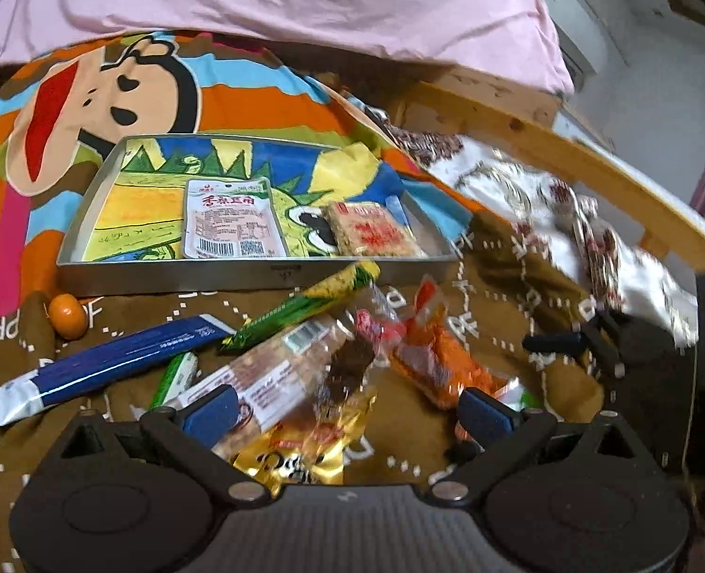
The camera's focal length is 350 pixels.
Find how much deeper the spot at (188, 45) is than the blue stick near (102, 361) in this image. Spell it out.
Twenty-eight centimetres.

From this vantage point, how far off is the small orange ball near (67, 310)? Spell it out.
Eighteen centimetres.

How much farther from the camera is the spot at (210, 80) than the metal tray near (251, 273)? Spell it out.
Nineteen centimetres.

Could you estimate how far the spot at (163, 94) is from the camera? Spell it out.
Thirty-nine centimetres.

